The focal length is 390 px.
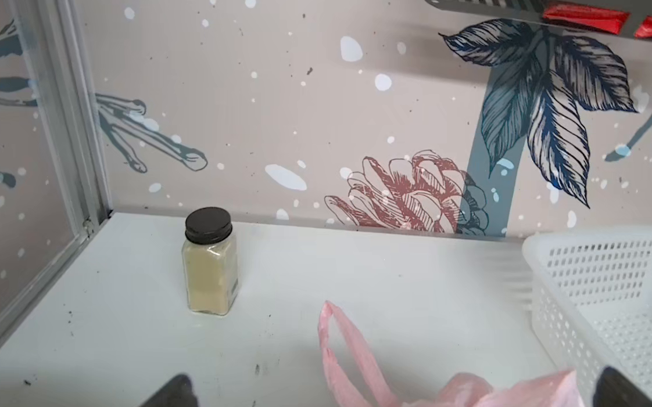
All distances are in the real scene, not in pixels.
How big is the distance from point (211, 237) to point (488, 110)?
40.5cm

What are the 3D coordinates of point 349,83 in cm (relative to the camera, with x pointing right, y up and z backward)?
(3.5, 15.8, -53.5)

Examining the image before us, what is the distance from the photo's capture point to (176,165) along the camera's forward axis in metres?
0.609

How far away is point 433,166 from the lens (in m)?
0.588

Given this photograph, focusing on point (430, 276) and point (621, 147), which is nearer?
point (430, 276)

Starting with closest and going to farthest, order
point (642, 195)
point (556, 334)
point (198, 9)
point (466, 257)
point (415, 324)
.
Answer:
point (556, 334) → point (415, 324) → point (198, 9) → point (466, 257) → point (642, 195)

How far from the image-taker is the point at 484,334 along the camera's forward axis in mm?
448

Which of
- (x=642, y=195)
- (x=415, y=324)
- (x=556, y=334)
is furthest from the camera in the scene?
(x=642, y=195)

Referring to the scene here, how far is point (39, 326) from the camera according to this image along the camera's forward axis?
44.6cm

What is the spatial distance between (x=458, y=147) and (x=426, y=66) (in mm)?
130

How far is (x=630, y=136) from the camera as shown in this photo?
545mm

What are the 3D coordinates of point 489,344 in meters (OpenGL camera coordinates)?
(0.188, -0.150, -0.437)

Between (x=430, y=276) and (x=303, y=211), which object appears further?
(x=303, y=211)

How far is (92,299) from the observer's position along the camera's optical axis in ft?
1.560

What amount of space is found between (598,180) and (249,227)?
1.831 feet

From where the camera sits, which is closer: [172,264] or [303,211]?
[172,264]

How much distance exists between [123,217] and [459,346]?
0.468 m

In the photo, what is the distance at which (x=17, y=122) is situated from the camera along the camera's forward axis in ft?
1.632

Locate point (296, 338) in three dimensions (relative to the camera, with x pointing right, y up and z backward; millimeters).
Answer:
(-27, -132, -439)

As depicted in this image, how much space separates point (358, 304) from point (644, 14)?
0.407 metres

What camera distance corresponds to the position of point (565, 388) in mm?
173

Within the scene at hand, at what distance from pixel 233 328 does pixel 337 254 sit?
0.162 meters

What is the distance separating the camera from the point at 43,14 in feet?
1.565
